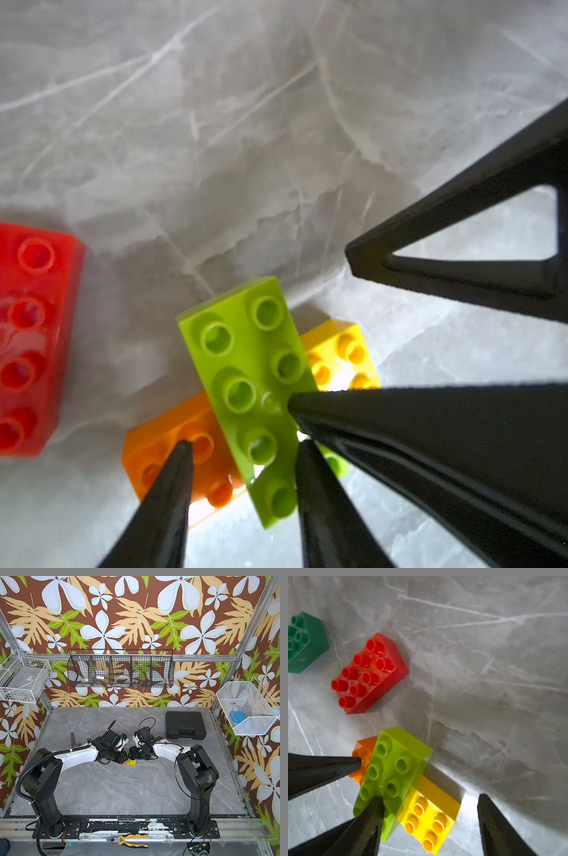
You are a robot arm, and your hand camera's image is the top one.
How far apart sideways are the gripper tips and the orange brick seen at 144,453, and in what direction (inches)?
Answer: Left: 1.3 inches.
